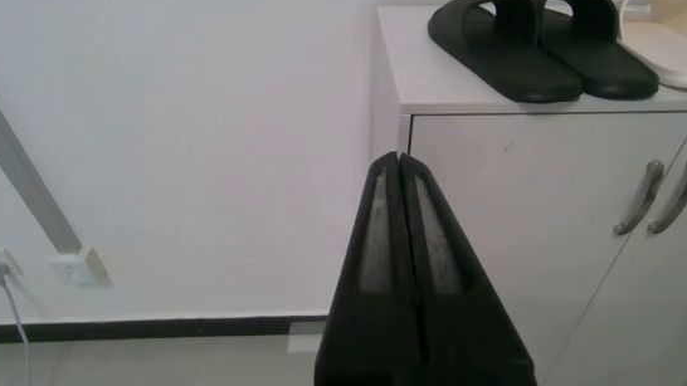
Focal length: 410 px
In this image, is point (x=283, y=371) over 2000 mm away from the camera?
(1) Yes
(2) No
2
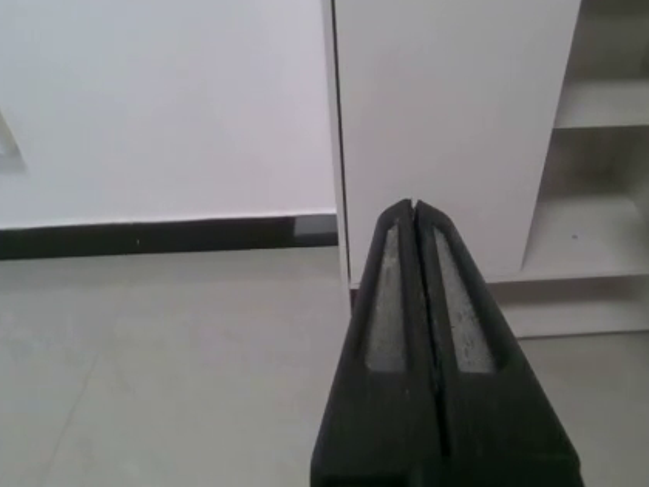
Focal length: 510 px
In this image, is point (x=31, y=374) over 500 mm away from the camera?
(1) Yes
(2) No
1
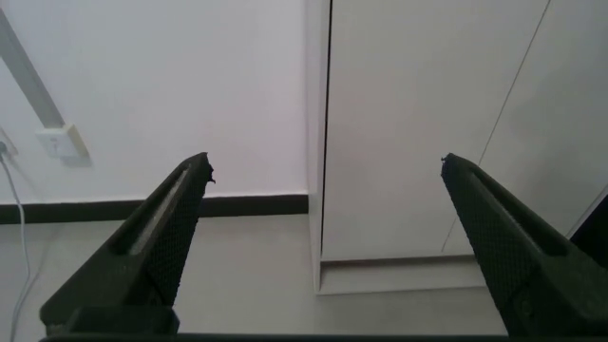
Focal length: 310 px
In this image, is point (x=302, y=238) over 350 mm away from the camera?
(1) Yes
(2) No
1
